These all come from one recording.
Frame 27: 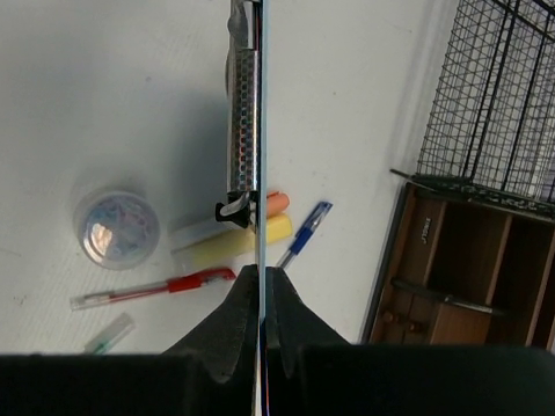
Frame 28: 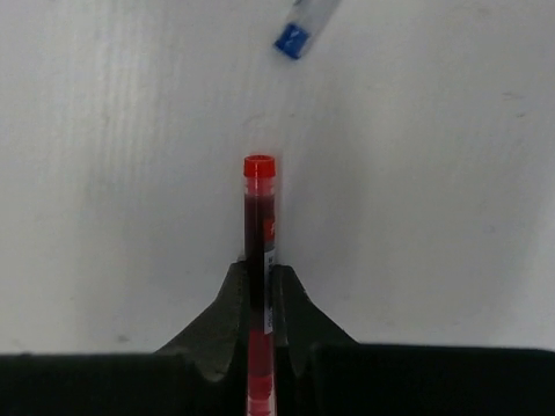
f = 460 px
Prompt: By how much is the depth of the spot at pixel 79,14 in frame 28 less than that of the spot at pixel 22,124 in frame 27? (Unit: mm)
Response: 220

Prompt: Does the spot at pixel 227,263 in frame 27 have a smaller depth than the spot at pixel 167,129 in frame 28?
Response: No

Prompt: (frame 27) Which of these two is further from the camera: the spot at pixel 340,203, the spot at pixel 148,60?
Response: spot at pixel 340,203

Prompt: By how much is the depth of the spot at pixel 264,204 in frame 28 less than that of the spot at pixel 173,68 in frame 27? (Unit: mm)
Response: 252

